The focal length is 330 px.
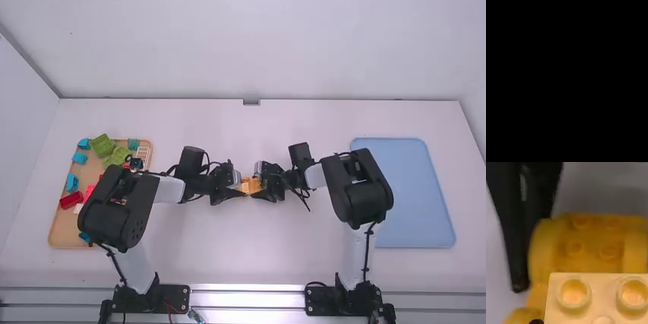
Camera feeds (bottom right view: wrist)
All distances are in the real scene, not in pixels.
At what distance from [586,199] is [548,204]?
0.04m

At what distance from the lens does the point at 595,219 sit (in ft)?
0.50

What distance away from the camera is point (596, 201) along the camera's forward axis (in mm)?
205

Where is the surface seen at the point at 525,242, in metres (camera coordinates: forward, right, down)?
(0.150, -0.018, 0.000)

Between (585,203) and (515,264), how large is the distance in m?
0.07

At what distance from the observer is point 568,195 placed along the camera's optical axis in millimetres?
210

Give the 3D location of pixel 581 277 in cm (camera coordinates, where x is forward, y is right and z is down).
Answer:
(10.2, 0.5, 1.0)

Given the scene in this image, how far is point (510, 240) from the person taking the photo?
5.77 inches

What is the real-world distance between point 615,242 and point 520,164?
5.2 centimetres

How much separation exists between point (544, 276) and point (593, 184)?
0.292 feet

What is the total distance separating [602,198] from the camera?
206 mm

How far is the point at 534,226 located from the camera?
15.4 centimetres

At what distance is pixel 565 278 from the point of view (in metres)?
0.10

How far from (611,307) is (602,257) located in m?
0.04

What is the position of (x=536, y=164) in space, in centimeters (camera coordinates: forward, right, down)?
(15.1, -1.4, -3.6)

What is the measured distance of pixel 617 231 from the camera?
14.5cm

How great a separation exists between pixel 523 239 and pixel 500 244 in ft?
0.17

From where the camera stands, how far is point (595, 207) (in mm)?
203
